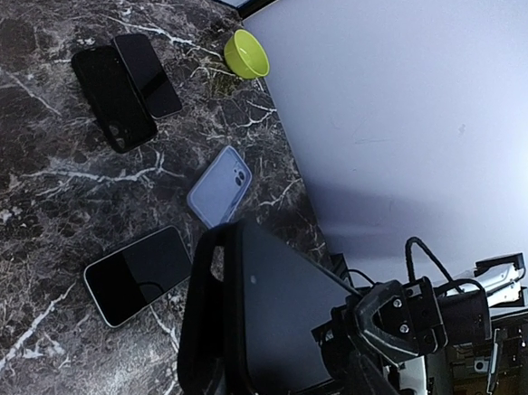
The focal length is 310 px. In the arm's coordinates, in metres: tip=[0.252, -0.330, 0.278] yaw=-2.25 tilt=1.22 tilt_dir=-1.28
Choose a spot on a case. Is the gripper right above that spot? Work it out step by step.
Case: at (201, 288)
Going straight down, the gripper lands at: (271, 371)
Error right in the image ≈ -0.018 m
Error up in the image ≈ 0.028 m
Image right, in the arm's axes = (cos(yaw), sin(yaw)) = (cos(-2.25), sin(-2.25)) = (-0.628, -0.778)
Image up, in the arm's axes = (-sin(yaw), cos(yaw)) = (0.778, -0.628)
Move = error right · image right + error up · image up = -0.018 · (-0.628, -0.778) + 0.028 · (0.778, -0.628) = (0.033, -0.004) m
Target = tip + move = (0.252, -0.330) + (0.033, -0.004) = (0.285, -0.334) m
Distance to move = √(0.033² + (-0.004)²) = 0.033 m
Lined up (within 0.02 m)? 0.033 ≥ 0.02, so no
